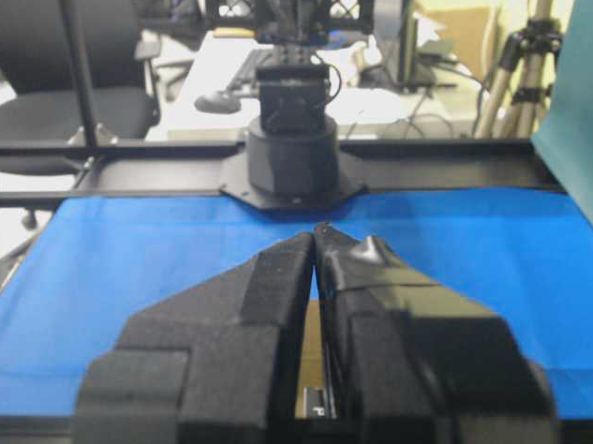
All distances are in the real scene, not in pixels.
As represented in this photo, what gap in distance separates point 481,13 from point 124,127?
1437mm

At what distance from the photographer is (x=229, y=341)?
0.09 meters

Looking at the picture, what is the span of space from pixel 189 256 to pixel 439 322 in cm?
63.3

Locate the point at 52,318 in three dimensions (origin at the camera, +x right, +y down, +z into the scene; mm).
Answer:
(-244, 97, 606)

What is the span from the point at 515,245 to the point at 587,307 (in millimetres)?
122

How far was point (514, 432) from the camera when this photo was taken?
0.08 m

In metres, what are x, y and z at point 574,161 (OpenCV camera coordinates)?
(0.357, -0.078, 0.786)

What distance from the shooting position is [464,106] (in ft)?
5.84

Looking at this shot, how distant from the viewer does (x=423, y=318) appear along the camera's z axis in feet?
0.29

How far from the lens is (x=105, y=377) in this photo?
78 millimetres

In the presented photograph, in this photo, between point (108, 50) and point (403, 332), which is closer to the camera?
point (403, 332)

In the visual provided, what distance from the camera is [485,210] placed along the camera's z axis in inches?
30.99

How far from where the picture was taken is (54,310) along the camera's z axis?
2.027ft

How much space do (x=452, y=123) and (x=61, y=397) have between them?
1.38 m

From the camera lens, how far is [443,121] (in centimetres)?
165.1

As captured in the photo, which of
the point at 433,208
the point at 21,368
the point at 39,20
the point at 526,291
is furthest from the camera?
the point at 39,20

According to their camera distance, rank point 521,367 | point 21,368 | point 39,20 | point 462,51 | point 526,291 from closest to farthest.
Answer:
point 521,367
point 21,368
point 526,291
point 39,20
point 462,51

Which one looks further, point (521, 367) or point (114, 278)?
point (114, 278)

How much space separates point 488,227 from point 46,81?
5.893 feet

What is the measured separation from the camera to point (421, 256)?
2.285 feet

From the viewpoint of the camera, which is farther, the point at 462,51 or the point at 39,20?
the point at 462,51

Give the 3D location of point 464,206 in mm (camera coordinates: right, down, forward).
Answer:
(219, -20, 798)

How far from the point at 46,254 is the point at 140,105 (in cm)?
136.3
